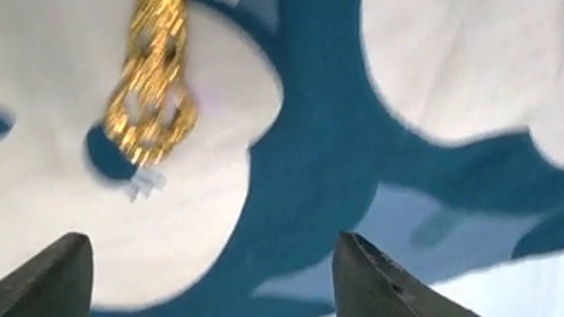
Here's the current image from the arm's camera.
you're the gripper. is the gold spoon at (152,109) less than 8cm from your fingertips? Yes or no?
Answer: yes
